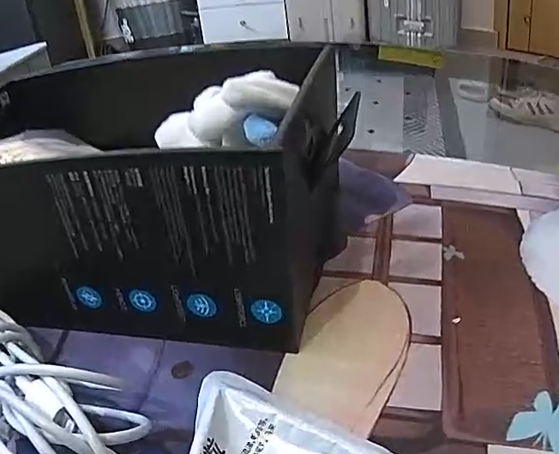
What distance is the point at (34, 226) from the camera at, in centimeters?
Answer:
16.3
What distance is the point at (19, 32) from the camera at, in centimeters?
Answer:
209.2
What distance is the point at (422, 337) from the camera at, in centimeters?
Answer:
17.5
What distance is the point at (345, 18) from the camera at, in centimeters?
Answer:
189.6
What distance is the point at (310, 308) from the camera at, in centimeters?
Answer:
19.1
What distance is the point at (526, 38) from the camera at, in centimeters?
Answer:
217.8
